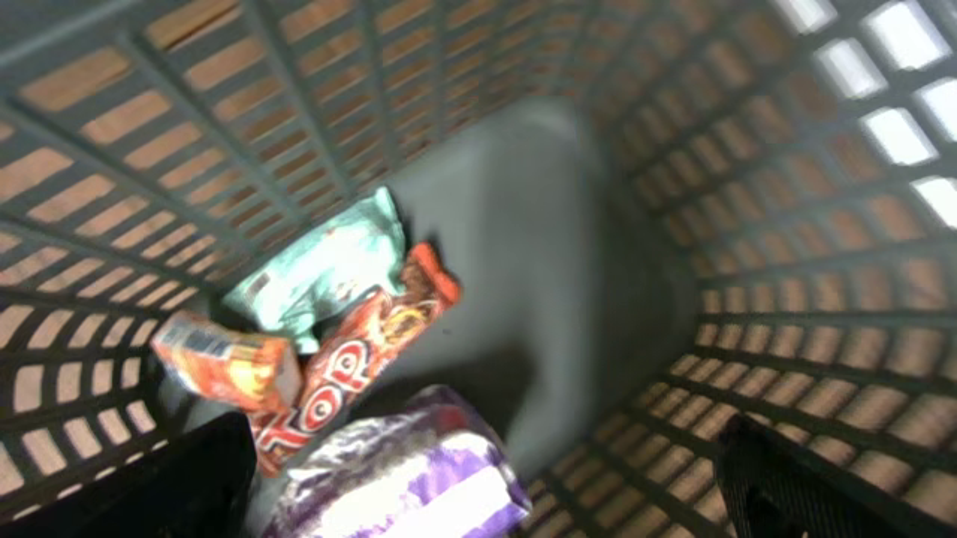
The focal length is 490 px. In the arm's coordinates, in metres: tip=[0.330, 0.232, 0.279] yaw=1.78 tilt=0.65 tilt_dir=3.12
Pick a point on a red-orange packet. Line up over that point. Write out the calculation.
Red-orange packet: at (356, 362)
Spot straight below the gripper: (418, 379)
Gap right in the image ≈ -0.044 m
Gap up in the image ≈ 0.011 m
Image right, in the arm's axes = (cos(yaw), sin(yaw)) = (cos(1.78), sin(1.78)) = (-0.208, 0.978)
Image up, in the arm's axes = (-sin(yaw), cos(yaw)) = (-0.978, -0.208)
Move = gap right × image right + gap up × image up = -0.044 × (-0.208, 0.978) + 0.011 × (-0.978, -0.208) = (-0.002, -0.045) m
Target = tip + move = (0.330, 0.232) + (-0.002, -0.045) = (0.328, 0.187) m
Distance to move = √((-0.002)² + (-0.045)²) = 0.045 m
Lined up already (within 0.02 m)? 0.045 ≥ 0.02, so no
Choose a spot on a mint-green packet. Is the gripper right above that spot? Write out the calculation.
Mint-green packet: at (322, 269)
Spot straight below the gripper: (418, 379)
Gap right in the image ≈ -0.065 m
Gap up in the image ≈ 0.069 m
Image right, in the arm's axes = (cos(yaw), sin(yaw)) = (cos(1.78), sin(1.78)) = (-0.208, 0.978)
Image up, in the arm's axes = (-sin(yaw), cos(yaw)) = (-0.978, -0.208)
Move = gap right × image right + gap up × image up = -0.065 × (-0.208, 0.978) + 0.069 × (-0.978, -0.208) = (-0.054, -0.078) m
Target = tip + move = (0.330, 0.232) + (-0.054, -0.078) = (0.276, 0.154) m
Distance to move = √((-0.054)² + (-0.078)²) = 0.095 m
Lined up (within 0.02 m)? 0.095 ≥ 0.02, so no
